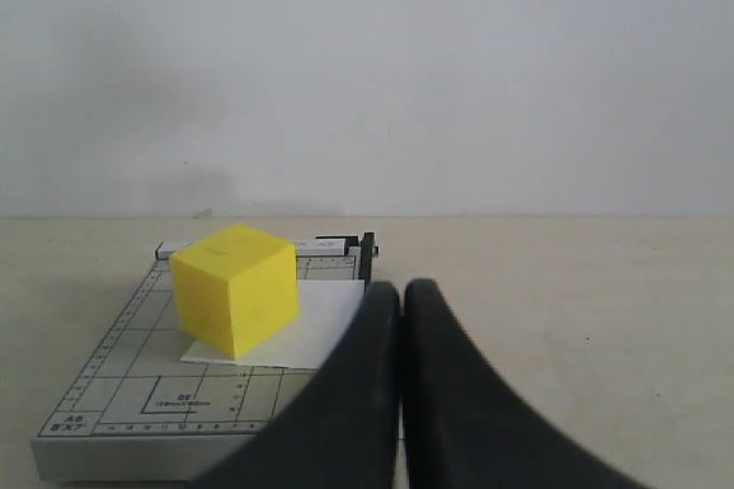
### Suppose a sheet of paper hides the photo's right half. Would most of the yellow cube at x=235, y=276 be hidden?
no

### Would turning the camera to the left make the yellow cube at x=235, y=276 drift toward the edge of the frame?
no

